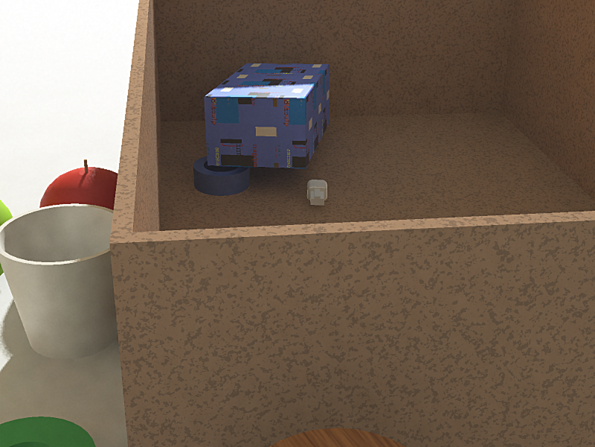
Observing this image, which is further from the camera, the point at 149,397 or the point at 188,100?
the point at 188,100

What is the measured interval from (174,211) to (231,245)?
15.89 inches

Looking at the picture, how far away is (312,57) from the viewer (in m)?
0.901

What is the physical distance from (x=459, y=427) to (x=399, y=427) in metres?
0.028

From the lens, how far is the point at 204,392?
34.7 centimetres

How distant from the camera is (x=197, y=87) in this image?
898mm

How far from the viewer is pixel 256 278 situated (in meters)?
0.326

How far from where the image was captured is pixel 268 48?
2.919 ft

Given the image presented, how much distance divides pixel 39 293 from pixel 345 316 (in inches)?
9.21

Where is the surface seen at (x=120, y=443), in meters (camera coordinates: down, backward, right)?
(0.121, -0.462, -0.097)

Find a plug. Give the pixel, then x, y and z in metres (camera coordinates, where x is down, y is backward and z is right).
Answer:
(317, 191), at (-0.027, -0.726, 0.017)

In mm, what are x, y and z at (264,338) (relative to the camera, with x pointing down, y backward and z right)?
(46, -340, -13)

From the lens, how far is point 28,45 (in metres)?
1.186

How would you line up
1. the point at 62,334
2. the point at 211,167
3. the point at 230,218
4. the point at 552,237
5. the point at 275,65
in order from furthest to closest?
the point at 275,65
the point at 211,167
the point at 230,218
the point at 62,334
the point at 552,237

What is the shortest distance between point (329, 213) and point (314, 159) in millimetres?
119

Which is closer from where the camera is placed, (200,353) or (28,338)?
(200,353)

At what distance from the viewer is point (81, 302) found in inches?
19.94

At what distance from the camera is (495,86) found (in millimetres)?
946
